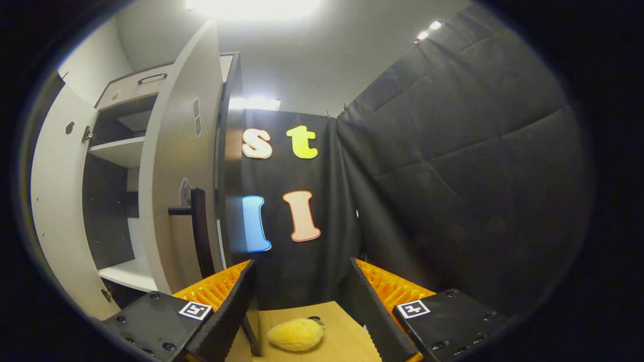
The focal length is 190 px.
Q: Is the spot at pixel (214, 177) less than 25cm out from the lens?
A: no
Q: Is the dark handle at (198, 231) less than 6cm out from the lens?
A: no
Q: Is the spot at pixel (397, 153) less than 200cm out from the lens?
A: yes
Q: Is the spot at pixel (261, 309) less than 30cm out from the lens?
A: no
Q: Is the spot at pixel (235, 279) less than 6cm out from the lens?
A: no
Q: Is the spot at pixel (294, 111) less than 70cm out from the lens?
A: no
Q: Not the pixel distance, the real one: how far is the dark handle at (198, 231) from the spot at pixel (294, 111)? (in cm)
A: 125.0cm
